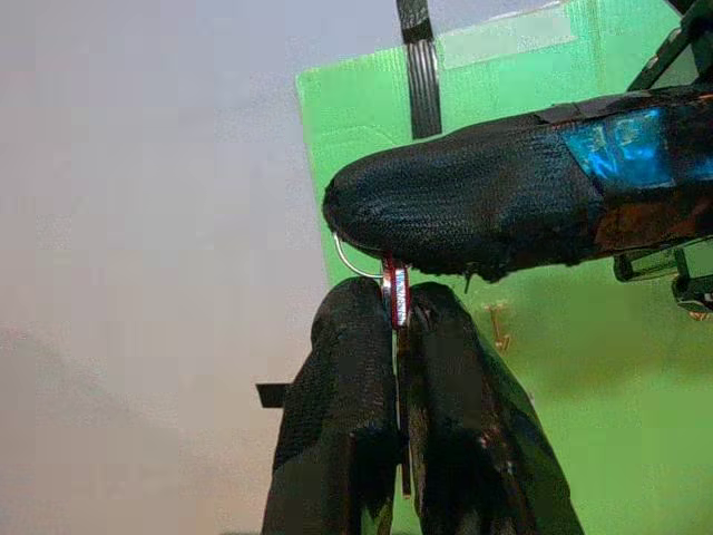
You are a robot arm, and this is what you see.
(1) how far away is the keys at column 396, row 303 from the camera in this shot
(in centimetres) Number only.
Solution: 8.9
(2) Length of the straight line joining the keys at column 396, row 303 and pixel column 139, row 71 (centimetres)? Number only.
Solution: 30.8
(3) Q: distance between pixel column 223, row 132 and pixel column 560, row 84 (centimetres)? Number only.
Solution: 21.0
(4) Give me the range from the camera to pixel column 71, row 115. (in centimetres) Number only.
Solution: 32.7
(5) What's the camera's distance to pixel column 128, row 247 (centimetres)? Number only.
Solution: 32.5
